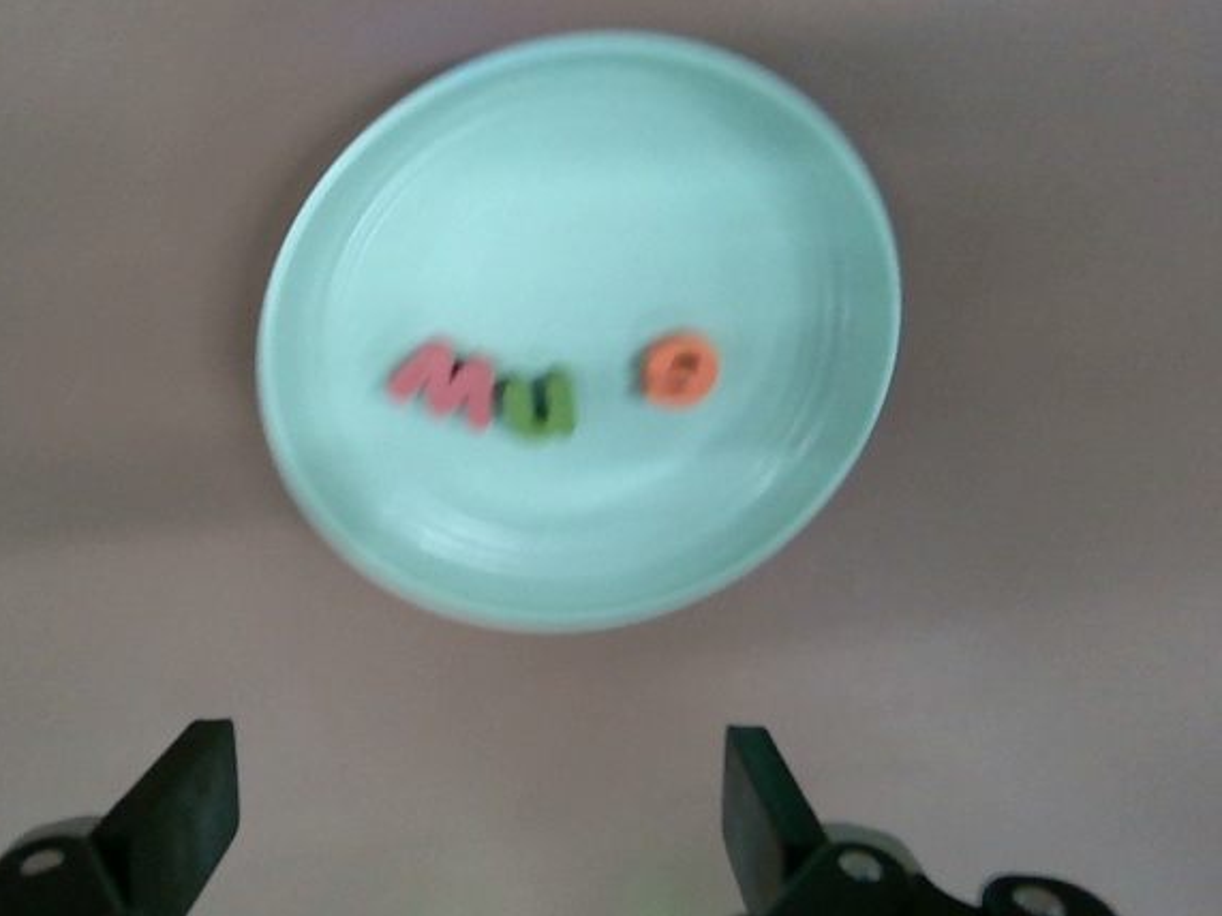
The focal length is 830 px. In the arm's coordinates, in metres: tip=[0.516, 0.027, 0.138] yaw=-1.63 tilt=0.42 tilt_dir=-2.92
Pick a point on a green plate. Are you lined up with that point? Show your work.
Green plate: at (581, 182)
Where the gripper would land: (455, 421)
Gap right in the image ≈ 0.041 m
Gap up in the image ≈ 0.079 m
Image right, in the arm's axes = (cos(yaw), sin(yaw)) = (cos(-1.63), sin(-1.63)) = (-0.059, -0.998)
Image up, in the arm's axes = (-sin(yaw), cos(yaw)) = (0.998, -0.059)
Move = gap right × image right + gap up × image up = 0.041 × (-0.059, -0.998) + 0.079 × (0.998, -0.059) = (0.076, -0.046) m
Goal = tip + move = (0.516, 0.027) + (0.076, -0.046) = (0.592, -0.019) m
Length of the move = √(0.076² + (-0.046)²) = 0.089 m
Lined up (within 0.02 m)? 0.089 ≥ 0.02, so no
